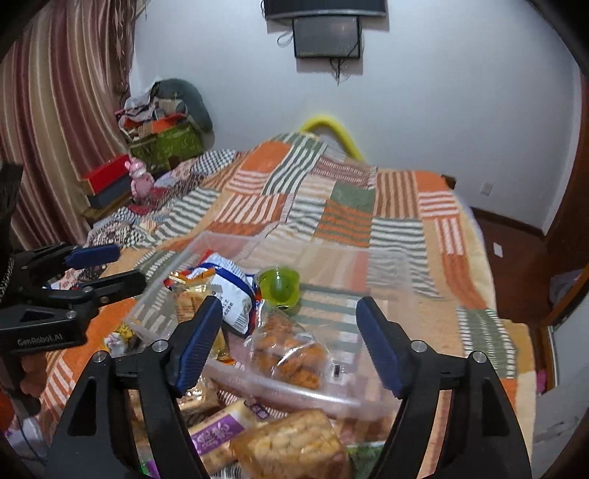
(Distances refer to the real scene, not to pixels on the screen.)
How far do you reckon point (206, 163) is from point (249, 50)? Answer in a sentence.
It comes to 91.5 cm.
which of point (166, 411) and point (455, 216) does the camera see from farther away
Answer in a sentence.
Point (455, 216) is further.
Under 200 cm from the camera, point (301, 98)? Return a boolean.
true
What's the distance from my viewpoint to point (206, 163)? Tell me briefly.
100.4 cm.
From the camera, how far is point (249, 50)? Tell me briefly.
About 109.0 cm from the camera.
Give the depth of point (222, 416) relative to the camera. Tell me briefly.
14.4 cm.
